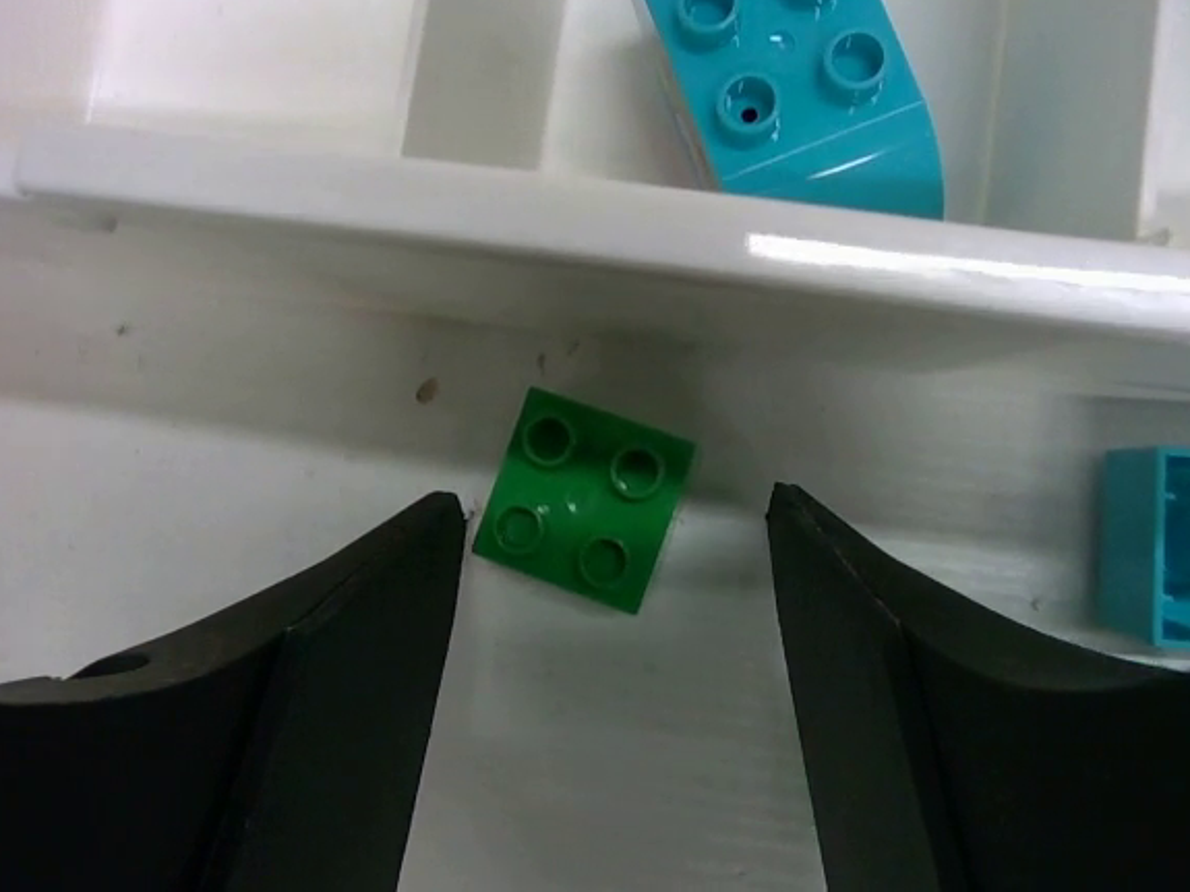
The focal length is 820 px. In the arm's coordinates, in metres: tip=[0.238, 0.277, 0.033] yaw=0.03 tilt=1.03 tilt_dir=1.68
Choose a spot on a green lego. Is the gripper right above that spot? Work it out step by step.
Green lego: pixel (590, 483)
Spot straight below the gripper: (614, 506)
Error right in the image ~ -0.003 m
Error up in the image ~ 0.003 m
Image right, in the arm's axes = (cos(yaw), sin(yaw)) = (cos(0.03), sin(0.03)) = (1.000, 0.030)
Image up, in the arm's axes = (-sin(yaw), cos(yaw)) = (-0.030, 1.000)
Move = error right * image right + error up * image up = -0.003 * (1.000, 0.030) + 0.003 * (-0.030, 1.000) = (-0.003, 0.003) m
New position = tip + move = (0.238, 0.277) + (-0.003, 0.003) = (0.235, 0.280) m
Distance to move = sqrt((-0.003)**2 + 0.003**2) = 0.004 m
Lined up (within 0.02 m)? 0.004 < 0.02, so yes
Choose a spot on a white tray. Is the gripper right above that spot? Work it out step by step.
White tray: pixel (199, 373)
Spot straight below the gripper: (614, 506)
Error right in the image ~ -0.090 m
Error up in the image ~ 0.029 m
Image right, in the arm's axes = (cos(yaw), sin(yaw)) = (cos(0.03), sin(0.03)) = (1.000, 0.030)
Image up, in the arm's axes = (-sin(yaw), cos(yaw)) = (-0.030, 1.000)
Move = error right * image right + error up * image up = -0.090 * (1.000, 0.030) + 0.029 * (-0.030, 1.000) = (-0.091, 0.026) m
New position = tip + move = (0.238, 0.277) + (-0.091, 0.026) = (0.147, 0.303) m
Distance to move = sqrt((-0.091)**2 + 0.026**2) = 0.095 m
Lined up (within 0.02 m)? 0.095 >= 0.02, so no
